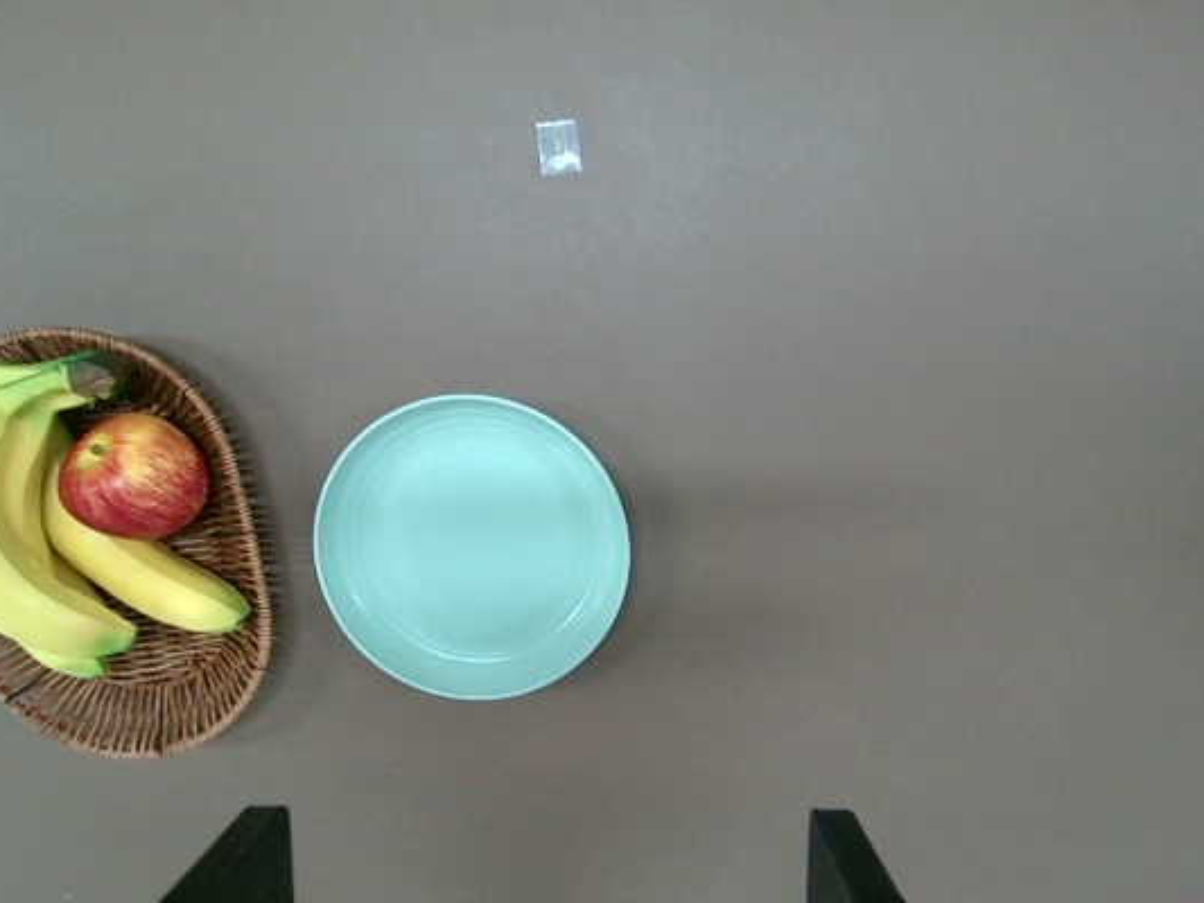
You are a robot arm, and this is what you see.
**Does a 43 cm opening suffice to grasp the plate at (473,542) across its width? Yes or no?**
yes

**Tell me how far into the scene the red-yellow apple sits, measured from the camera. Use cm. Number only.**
49.4

